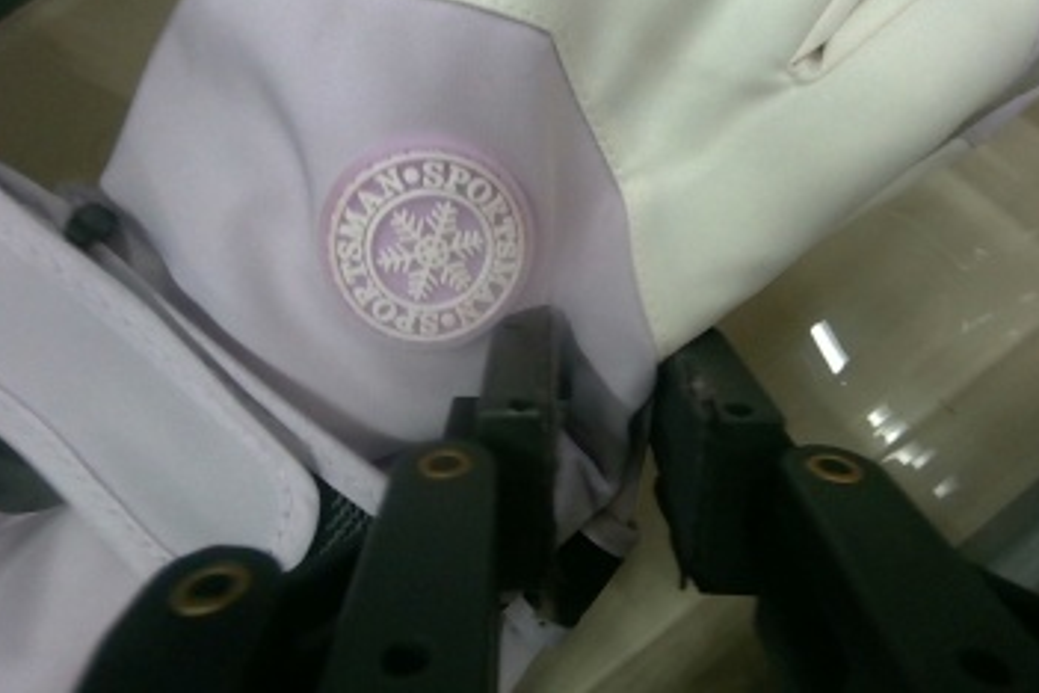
The badge width?
=> 2.6 cm
